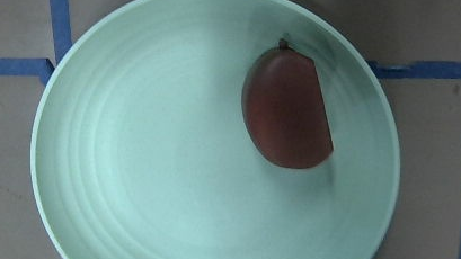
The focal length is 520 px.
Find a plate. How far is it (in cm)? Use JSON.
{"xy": [159, 197], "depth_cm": 30.9}
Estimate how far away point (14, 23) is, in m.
0.288
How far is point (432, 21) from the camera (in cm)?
29.1
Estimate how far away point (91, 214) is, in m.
0.304
